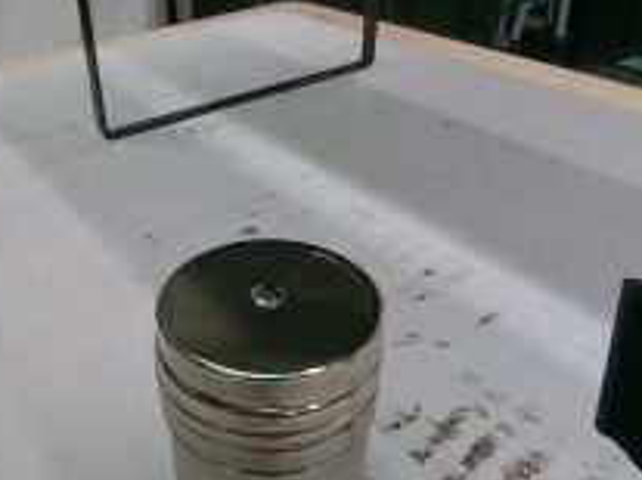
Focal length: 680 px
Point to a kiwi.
not in this picture
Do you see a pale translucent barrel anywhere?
no
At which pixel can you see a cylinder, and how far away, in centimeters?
x=268, y=428, 10.7 cm
